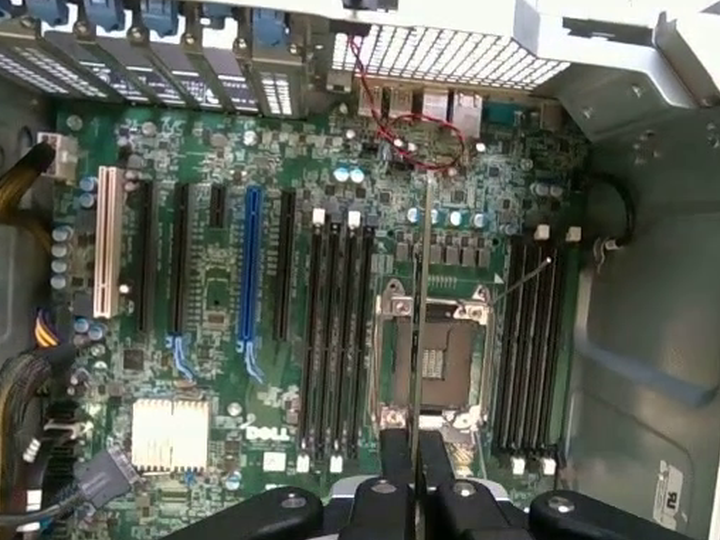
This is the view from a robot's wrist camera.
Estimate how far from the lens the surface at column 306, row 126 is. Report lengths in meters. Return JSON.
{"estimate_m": 0.34}
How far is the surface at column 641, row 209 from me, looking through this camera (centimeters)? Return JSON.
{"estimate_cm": 30}
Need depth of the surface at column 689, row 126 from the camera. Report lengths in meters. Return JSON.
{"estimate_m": 0.25}
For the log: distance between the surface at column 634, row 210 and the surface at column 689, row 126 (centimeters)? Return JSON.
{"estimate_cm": 6}
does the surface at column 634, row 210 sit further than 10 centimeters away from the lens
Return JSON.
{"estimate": true}
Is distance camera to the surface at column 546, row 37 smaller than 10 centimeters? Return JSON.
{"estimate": false}
